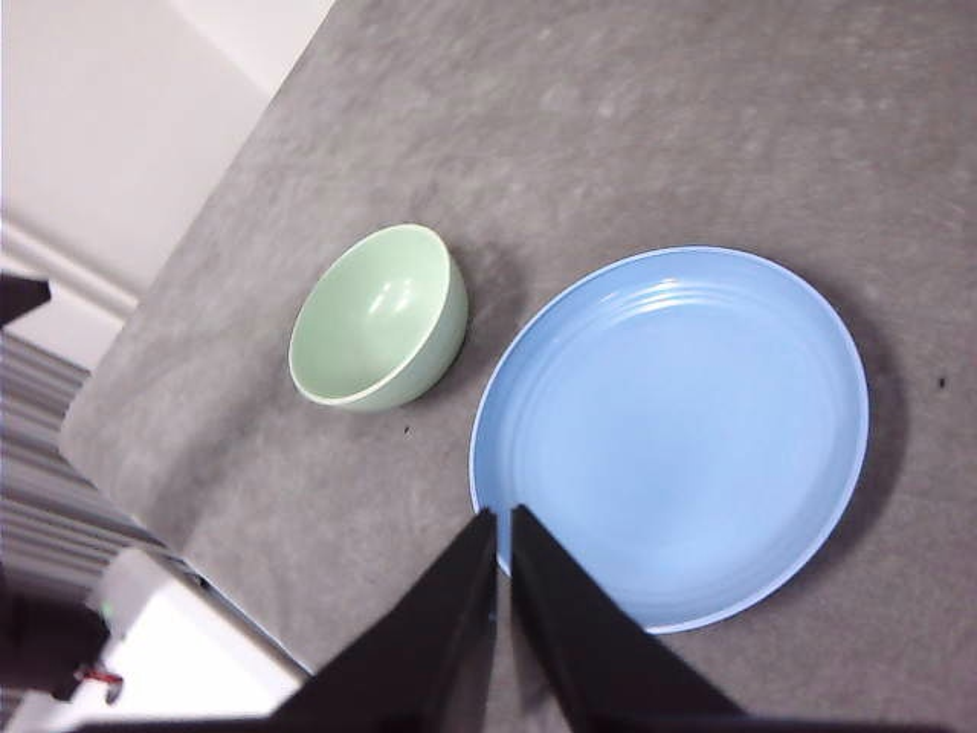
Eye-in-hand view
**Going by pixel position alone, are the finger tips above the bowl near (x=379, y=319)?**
No.

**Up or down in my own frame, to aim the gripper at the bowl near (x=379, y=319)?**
down

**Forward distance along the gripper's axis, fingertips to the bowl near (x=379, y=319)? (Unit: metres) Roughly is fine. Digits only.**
0.40

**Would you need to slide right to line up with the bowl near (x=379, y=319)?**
No.

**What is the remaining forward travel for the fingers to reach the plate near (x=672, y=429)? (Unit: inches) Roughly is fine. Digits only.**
8

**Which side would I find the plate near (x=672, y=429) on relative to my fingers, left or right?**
right

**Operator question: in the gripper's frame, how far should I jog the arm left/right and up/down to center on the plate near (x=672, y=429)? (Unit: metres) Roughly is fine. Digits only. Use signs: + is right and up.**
[0.09, -0.08]

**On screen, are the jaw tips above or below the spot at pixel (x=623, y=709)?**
Above.

